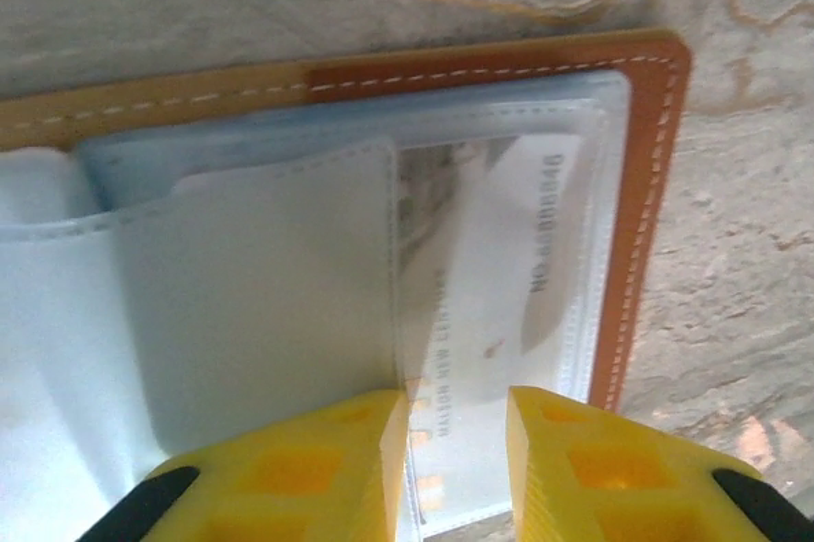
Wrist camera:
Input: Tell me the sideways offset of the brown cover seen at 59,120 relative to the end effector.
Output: 4.6 cm left.
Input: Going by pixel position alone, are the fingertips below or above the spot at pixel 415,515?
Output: Above.
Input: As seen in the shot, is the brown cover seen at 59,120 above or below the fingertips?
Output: Above.
